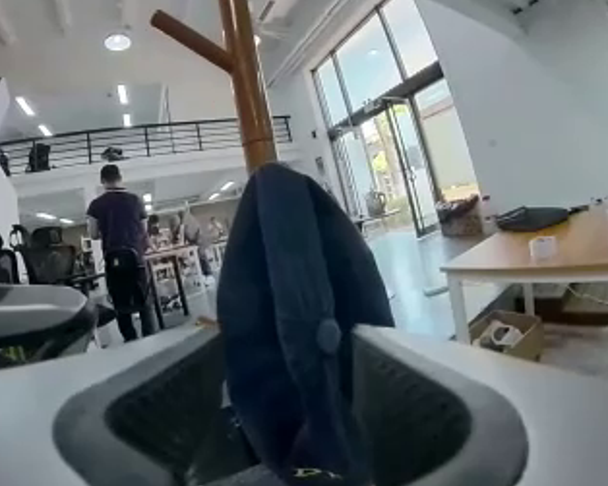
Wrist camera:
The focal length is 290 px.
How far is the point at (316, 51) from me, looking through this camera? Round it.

About 589 cm from the camera.

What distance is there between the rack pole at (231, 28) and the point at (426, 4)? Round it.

500 cm or so.

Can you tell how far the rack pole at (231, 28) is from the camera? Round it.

About 25 cm from the camera.

